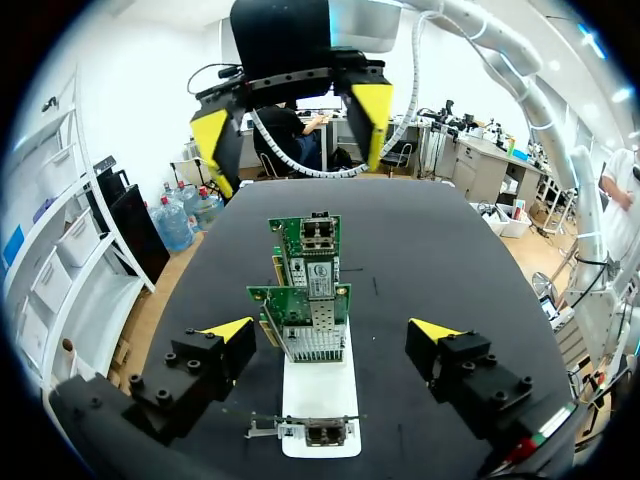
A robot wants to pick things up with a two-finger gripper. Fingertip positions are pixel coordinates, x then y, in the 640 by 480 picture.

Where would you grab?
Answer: [[270, 258], [365, 298]]

